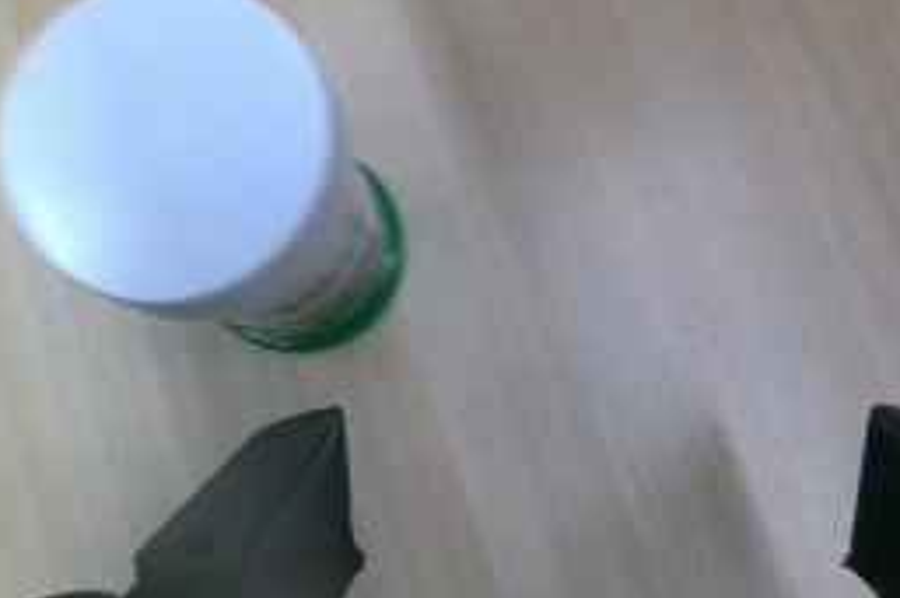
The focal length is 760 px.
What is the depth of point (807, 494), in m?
0.142
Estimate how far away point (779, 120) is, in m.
0.145
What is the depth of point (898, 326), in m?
0.143
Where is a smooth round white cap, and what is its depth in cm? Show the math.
Pixel: (173, 155)
Opposite edges: (30, 50), (301, 230)
Span in the image = sqrt((301 - 30)**2 + (230 - 50)**2) = 325 px
Physical span ~ 4.0 cm
Distance = focal length * physical span / span in the image = 760 * 4.0 / 325 = 9.4 cm
